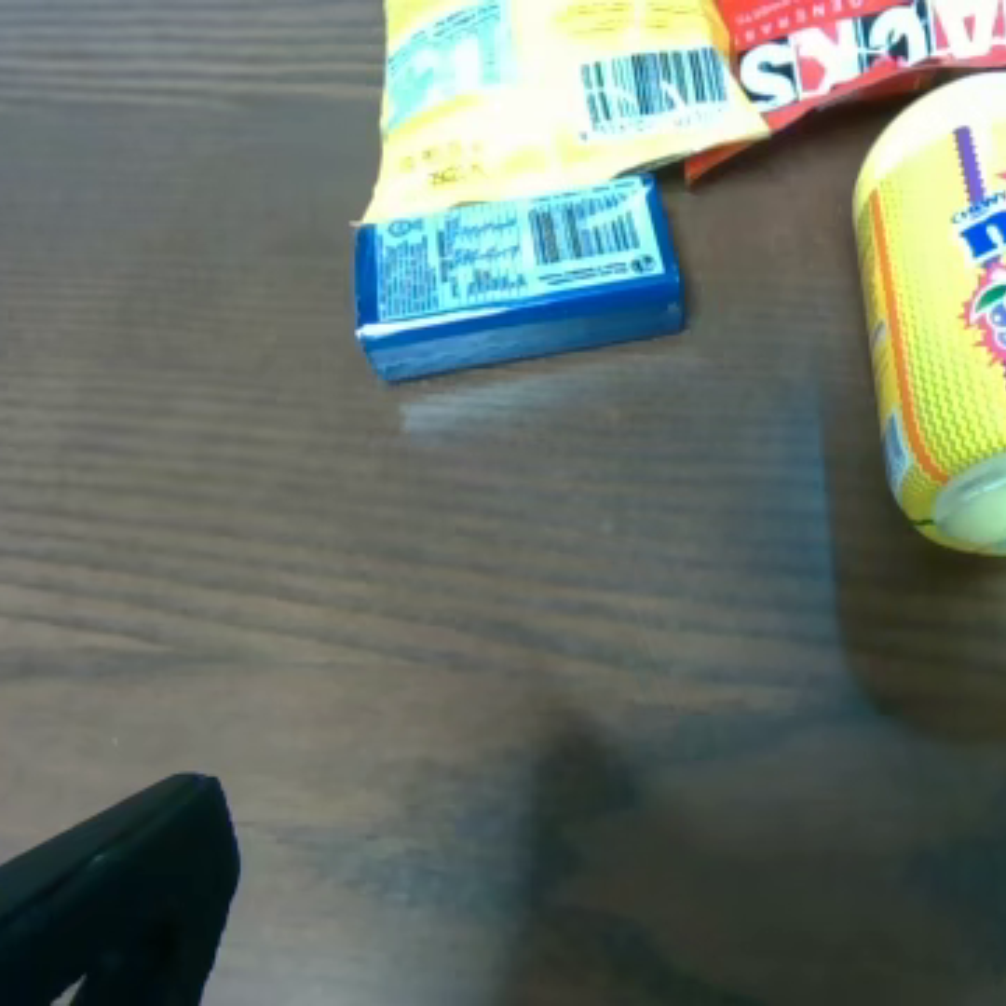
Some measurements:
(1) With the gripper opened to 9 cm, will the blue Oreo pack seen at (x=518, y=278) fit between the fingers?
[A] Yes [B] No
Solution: [A]
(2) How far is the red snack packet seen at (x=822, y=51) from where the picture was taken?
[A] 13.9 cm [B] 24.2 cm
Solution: [B]
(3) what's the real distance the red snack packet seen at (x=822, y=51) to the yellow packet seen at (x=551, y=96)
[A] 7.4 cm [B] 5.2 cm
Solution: [A]
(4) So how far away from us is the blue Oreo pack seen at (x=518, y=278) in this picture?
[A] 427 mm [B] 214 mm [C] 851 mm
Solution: [B]
